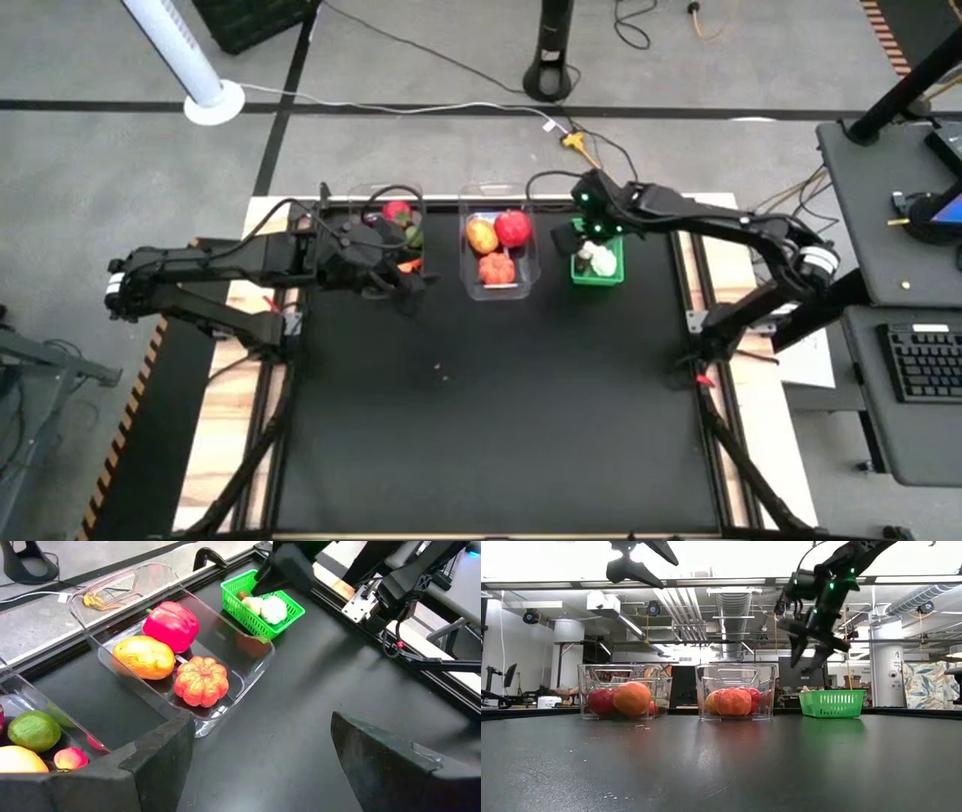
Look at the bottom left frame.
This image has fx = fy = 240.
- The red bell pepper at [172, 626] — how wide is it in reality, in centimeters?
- 7.9 centimeters
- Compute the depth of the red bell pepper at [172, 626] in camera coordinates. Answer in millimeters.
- 379 millimeters
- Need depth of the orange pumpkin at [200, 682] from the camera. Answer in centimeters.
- 35.0 centimeters
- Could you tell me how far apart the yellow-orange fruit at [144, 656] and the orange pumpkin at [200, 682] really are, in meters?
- 0.089 meters
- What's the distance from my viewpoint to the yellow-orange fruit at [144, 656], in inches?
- 13.7 inches
